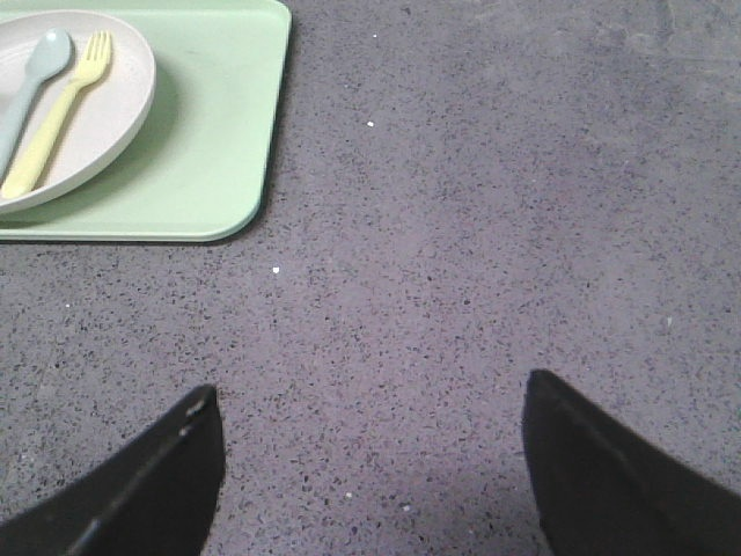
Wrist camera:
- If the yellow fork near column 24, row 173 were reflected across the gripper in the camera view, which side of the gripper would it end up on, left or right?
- right
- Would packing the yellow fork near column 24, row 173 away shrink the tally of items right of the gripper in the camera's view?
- no
